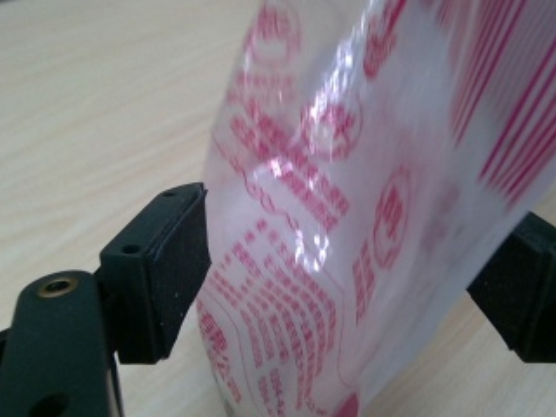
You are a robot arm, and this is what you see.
The camera sees point <37, 59> at a depth of 35.2 cm.
Seen from the camera, point <152, 125> lies at a depth of 28.4 cm.
Along the camera's viewing axis, point <91, 231> is 22.4 cm out.
The distance between the lens and point <176, 251> is 8.3 cm.
The camera is separated from point <212, 92> by 30.9 cm.
The distance from the camera to point <240, 47> exceeds that to point <153, 240> by 28.1 cm.
